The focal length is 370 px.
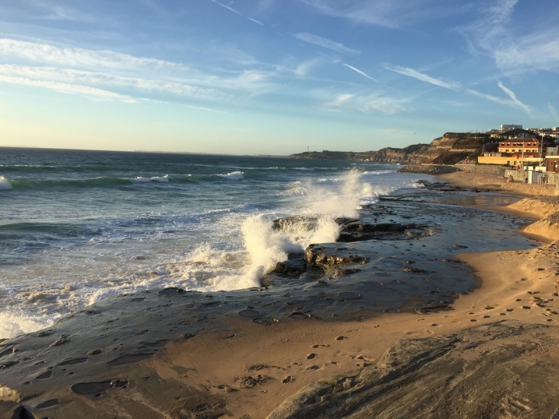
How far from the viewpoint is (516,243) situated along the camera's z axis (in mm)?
11875

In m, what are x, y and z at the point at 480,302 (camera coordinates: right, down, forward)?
(3.85, 1.77, 7.04)

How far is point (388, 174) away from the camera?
6919 centimetres

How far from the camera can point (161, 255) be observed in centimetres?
1158

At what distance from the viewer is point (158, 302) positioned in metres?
7.01

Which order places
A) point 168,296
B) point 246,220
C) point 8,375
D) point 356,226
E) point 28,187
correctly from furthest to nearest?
point 28,187, point 246,220, point 356,226, point 168,296, point 8,375

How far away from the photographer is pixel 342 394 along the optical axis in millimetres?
3754

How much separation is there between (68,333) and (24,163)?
6911cm

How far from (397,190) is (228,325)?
103ft

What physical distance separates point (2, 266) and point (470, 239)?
1441 cm

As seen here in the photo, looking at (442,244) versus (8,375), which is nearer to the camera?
(8,375)

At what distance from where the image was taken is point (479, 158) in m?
75.4

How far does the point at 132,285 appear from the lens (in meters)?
8.72

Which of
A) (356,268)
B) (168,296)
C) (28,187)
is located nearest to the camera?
(168,296)

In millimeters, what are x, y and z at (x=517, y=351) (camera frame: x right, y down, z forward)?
(2835, 1694, 4375)

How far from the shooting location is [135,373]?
15.4 ft

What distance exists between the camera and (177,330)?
5836 millimetres

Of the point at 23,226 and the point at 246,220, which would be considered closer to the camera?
the point at 23,226

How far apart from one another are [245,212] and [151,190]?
47.0 ft

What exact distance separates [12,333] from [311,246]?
24.4ft

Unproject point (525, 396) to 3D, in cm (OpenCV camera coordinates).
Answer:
(229, 174, 342)

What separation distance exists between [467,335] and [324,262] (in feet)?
17.0

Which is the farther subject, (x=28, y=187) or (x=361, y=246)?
(x=28, y=187)
